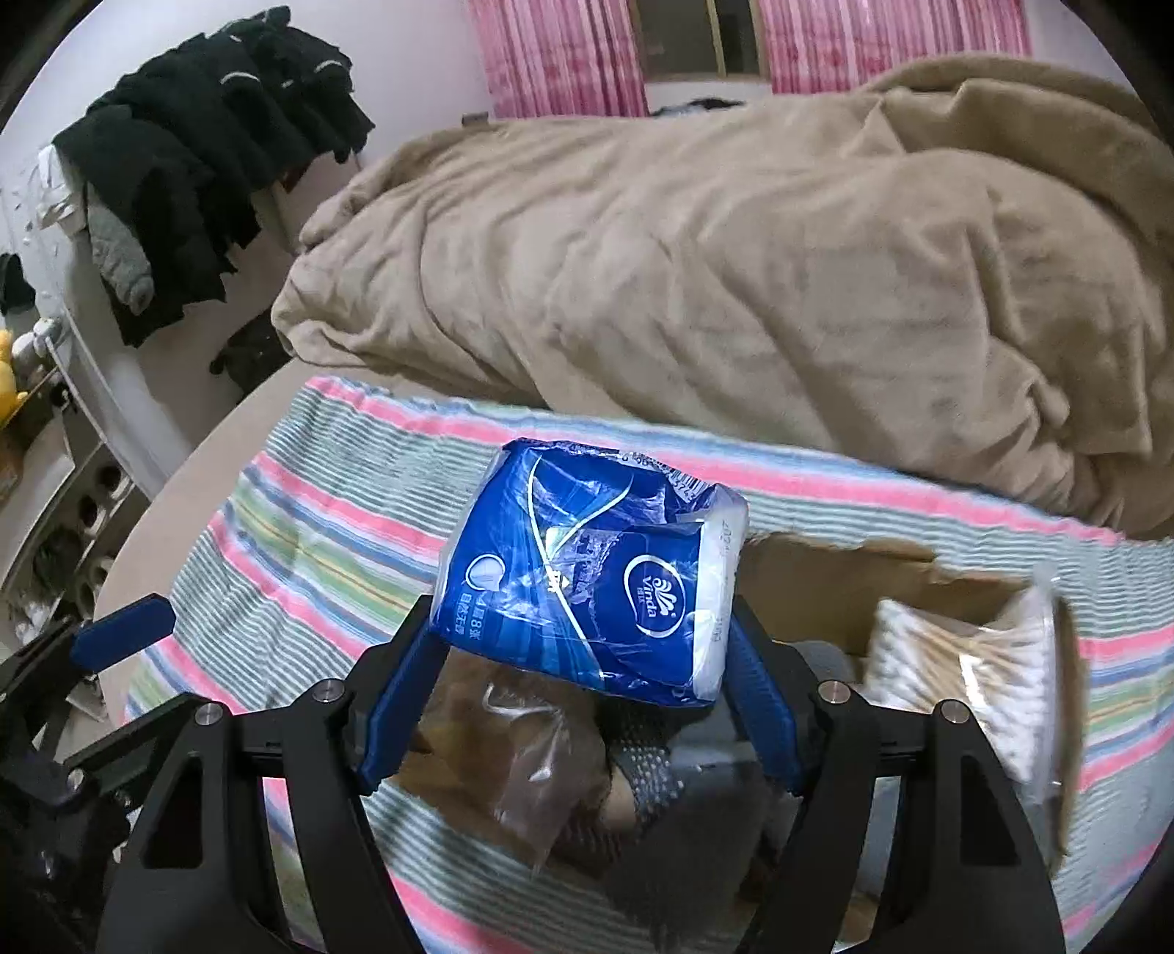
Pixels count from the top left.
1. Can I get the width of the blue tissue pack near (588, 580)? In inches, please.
2.7 in
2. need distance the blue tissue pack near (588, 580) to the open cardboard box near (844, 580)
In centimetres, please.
10.7 cm
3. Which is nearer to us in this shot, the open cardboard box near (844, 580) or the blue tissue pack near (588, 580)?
the blue tissue pack
